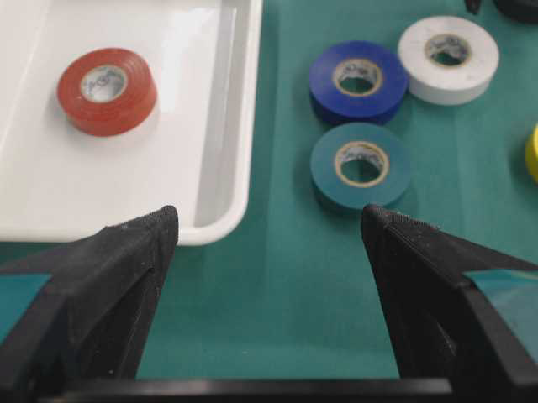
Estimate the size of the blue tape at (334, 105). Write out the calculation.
Actual size ≈ 7.5 cm
Edges: (309, 83), (408, 81)
Apparent size = √((408 - 309)² + (83 - 81)²) = 99 px
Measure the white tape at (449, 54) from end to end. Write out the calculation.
Actual size ≈ 7.5 cm
Edges: (401, 60), (498, 60)
Apparent size = 498 - 401 = 97 px
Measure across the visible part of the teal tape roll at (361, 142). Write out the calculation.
Actual size ≈ 6.9 cm
Edges: (313, 178), (406, 154)
Apparent size = √((406 - 313)² + (178 - 154)²) = 96 px
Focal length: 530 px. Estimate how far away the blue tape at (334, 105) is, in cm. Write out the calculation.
Distance from the camera = focal length × actual size / apparent size = 530 × 7.5 / 99 = 40.2 cm
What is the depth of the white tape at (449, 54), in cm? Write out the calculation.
Distance from the camera = focal length × actual size / apparent size = 530 × 7.5 / 97 = 41.0 cm
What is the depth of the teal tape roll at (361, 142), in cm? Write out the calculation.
Distance from the camera = focal length × actual size / apparent size = 530 × 6.9 / 96 = 38.1 cm
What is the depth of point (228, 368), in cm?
33.3
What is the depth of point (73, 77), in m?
0.421
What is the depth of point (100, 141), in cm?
41.8
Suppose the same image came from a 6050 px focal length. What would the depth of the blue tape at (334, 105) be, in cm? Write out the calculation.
Distance from the camera = focal length × actual size / apparent size = 6050 × 7.5 / 99 = 458.3 cm
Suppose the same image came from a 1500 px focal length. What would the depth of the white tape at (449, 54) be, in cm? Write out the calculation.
Distance from the camera = focal length × actual size / apparent size = 1500 × 7.5 / 97 = 116.0 cm
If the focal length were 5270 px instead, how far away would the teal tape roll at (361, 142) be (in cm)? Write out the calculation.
Distance from the camera = focal length × actual size / apparent size = 5270 × 6.9 / 96 = 378.8 cm
